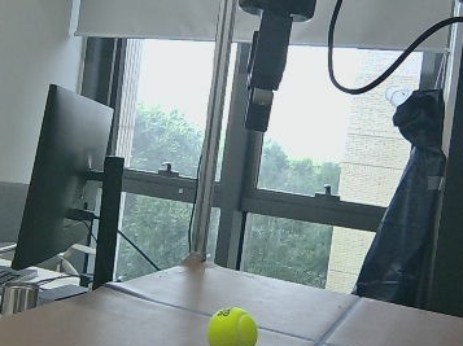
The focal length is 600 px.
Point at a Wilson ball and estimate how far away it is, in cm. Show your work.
Position in the image: (231, 327)
Endpoints: (206, 333), (257, 333)
Apparent size = 257 - 206 = 51 px
Real size ~ 6.6 cm
Distance from the camera = focal length * real size / apparent size = 600 * 6.6 / 51 = 77.6 cm
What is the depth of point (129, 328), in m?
0.87
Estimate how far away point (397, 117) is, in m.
2.41
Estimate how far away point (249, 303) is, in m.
1.11
